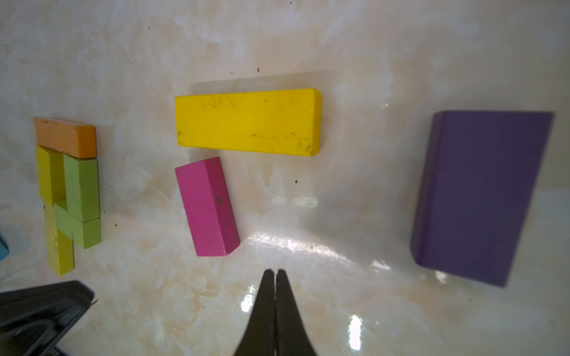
How much greater is the camera distance to the magenta block at (206,206) than to the purple block at (481,194) in cm?
Answer:
5.7 cm
How much distance separates the camera from pixel (109,224) in cm?
Answer:
21.0 cm
Which is at a greater distance from the camera, pixel (370,92) or the orange block at (64,136)?
Answer:
The orange block at (64,136)
nearer the camera? pixel (140,283) or pixel (224,340)
Answer:
Pixel (224,340)
What distance is pixel (99,155) from the camera at in cm?
Answer:
20.0 cm
How much is the distance from the magenta block at (206,206) to the purple block at (481,194) in cm?
Answer:
13.8 cm
What's the range from the camera to pixel (47,238) in cm?
Answer:
24.5 cm
Estimate the distance that separates pixel (99,155) and the orange block at (64,136). I need it in cm.
Answer:
3.3 cm
